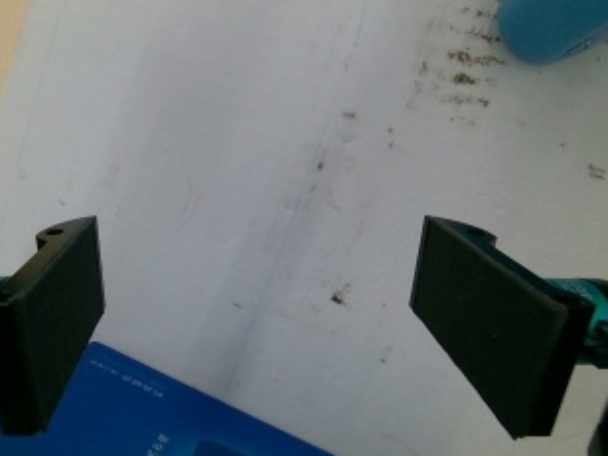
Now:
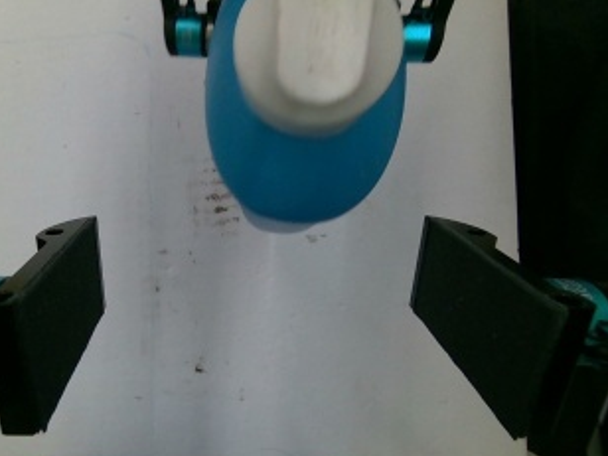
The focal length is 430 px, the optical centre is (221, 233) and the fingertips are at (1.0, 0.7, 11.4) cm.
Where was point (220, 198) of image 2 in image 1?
[471, 61]
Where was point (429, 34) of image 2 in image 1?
out of view
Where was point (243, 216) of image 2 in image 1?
[498, 100]
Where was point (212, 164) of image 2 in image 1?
[480, 7]
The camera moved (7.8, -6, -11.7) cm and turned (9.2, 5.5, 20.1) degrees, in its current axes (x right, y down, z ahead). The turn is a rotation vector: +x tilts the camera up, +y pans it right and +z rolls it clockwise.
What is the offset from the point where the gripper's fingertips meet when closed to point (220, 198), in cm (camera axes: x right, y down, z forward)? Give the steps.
In image 1: (471, 61)
Lens distortion: small
With the camera's turn undone = (471, 61) rotated by (-9.2, -5.5, -20.1) degrees = (352, 81)
Disparity in x = 352 − 220 = 132 px
Pixels from centre = 352 − 221 = 131 px
Depth = (focal length × move right − pixels from centre × move ahead) / disparity = (430 × 7.8 − 131 × (-11.7)) / 132 = (3354 − (-1532.7)) / 132 = 4886.7 / 132 = 37.0 cm
Right of the camera = (x − centre x) × depth / focal length = (220 − 221) × 37.0 / 430 = -0.1 cm
Down from the camera = (y − centre y) × depth / focal length = (198 − 233) × 37.0 / 430 = -3.0 cm
Offset = (right, down, depth) − fingertips = (-0.1, -3.0, 37.0) − (1.0, 0.7, 11.4) = (-1.1, -3.7, 25.6) cm
Between the fingers? no
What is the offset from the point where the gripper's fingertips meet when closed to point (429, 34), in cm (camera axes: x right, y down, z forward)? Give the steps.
In image 1: out of view, so can't triangulate
Depth ≈ 13.9 cm
Right of the camera = (x − centre x) × depth / focal length = (429 − 221) × 13.9 / 430 = 6.7 cm
Down from the camera = (y − centre y) × depth / focal length = (34 − 233) × 13.9 / 430 = -6.4 cm
Offset = (right, down, depth) − fingertips = (6.7, -6.4, 13.9) − (1.0, 0.7, 11.4) = (5.7, -7.1, 2.5) cm
Between the fingers? no
